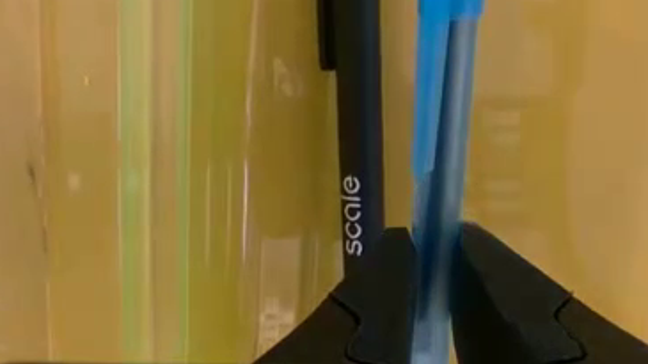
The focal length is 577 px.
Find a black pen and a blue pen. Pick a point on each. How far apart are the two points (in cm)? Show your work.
Black pen: at (352, 77), depth ≈ 10.6 cm
Blue pen: at (453, 41), depth ≈ 9.4 cm
Gap in the image plane ≈ 1.7 cm
Depth gap = 10.6 - 9.4 = 1.2 cm
Total distance = √(gap in the image plane² + depth gap²) = √(1.7² + 1.2²) = 2.1 cm
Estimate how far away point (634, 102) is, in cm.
14.4
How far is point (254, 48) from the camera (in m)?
0.114
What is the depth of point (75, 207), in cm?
12.3
